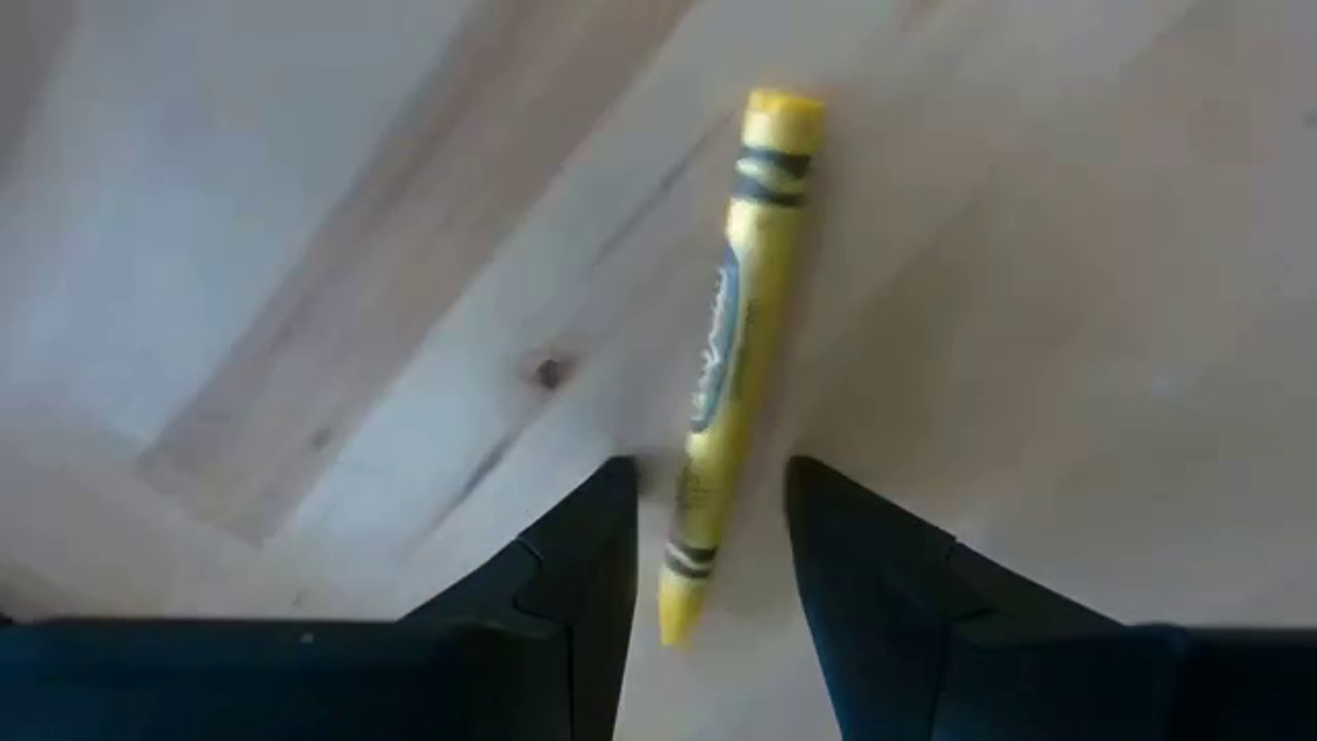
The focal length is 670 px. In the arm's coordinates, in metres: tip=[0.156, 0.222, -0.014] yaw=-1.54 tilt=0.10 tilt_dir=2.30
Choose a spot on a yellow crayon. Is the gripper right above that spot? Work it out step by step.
Yellow crayon: at (725, 353)
Going straight down, the gripper lands at: (724, 492)
Offset right in the picture ≈ 0.000 m
Offset up in the picture ≈ 0.027 m
Picture right, in the arm's axes = (cos(yaw), sin(yaw)) = (cos(-1.54), sin(-1.54)) = (0.031, -1.000)
Picture up, in the arm's axes = (-sin(yaw), cos(yaw)) = (1.000, 0.031)
Move = offset right × picture right + offset up × picture up = 0.000 × (0.031, -1.000) + 0.027 × (1.000, 0.031) = (0.027, 0.001) m
New position = tip + move = (0.156, 0.222) + (0.027, 0.001) = (0.183, 0.223) m
Distance to move = √(0.027² + 0.001²) = 0.027 m
Lined up (within 0.02 m)? 0.027 ≥ 0.02, so no
